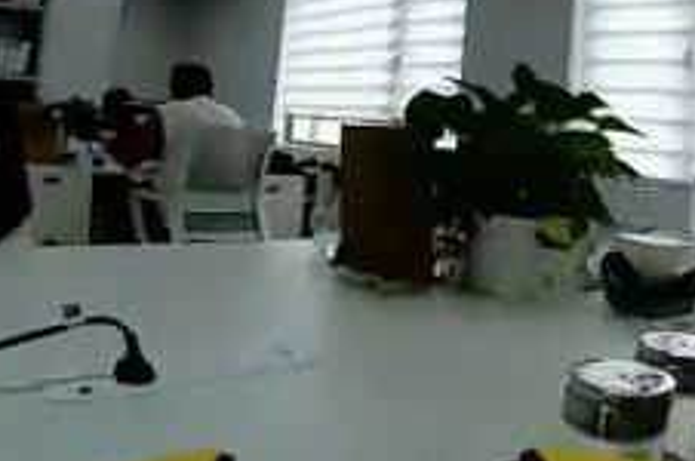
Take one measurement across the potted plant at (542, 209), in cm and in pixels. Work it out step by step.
Real size ≈ 32.0 cm
Opposite edges: (511, 89), (562, 285)
Apparent size = √((562 − 511)² + (285 − 89)²) = 203 px
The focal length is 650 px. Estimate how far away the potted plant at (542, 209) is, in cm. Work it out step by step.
Distance from the camera = focal length × real size ÷ apparent size = 650 × 32.0 ÷ 203 = 102.5 cm
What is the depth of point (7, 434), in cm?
36.4
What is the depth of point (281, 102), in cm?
450.0
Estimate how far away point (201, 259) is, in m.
1.06
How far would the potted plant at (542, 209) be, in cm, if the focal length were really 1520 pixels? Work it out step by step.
Distance from the camera = focal length × real size ÷ apparent size = 1520 × 32.0 ÷ 203 = 239.6 cm
